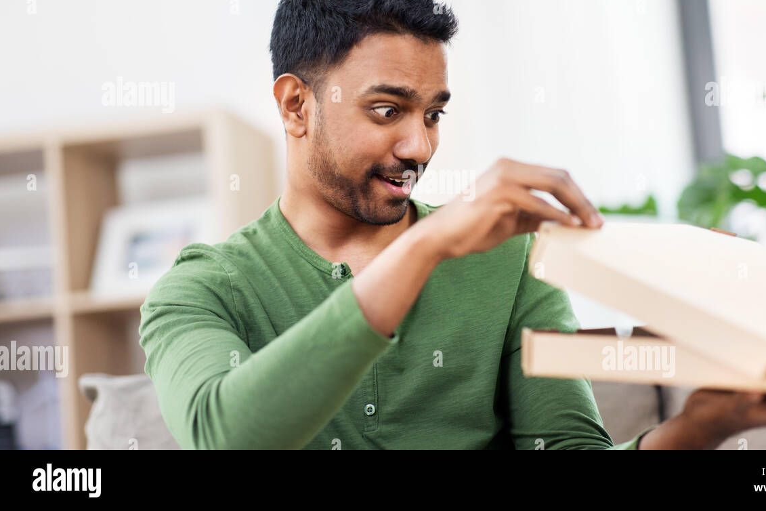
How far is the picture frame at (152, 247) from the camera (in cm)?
234.8
